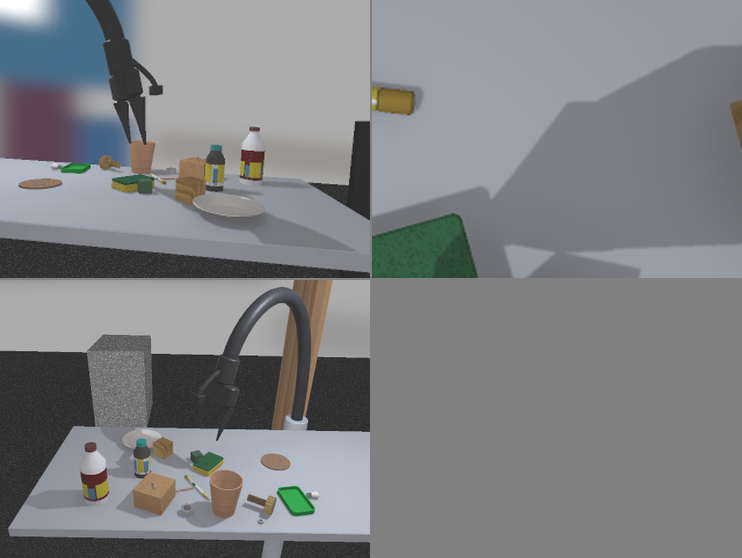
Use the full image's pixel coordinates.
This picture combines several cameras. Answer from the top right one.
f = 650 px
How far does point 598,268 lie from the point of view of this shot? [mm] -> Approx. 242 millimeters
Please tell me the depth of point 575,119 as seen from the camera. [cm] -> Approx. 24.7 centimeters
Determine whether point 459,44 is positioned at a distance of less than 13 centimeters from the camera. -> No
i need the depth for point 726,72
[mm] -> Approx. 261 millimeters
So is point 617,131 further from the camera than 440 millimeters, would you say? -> No
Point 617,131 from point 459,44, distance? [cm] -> Approx. 6.7 centimeters
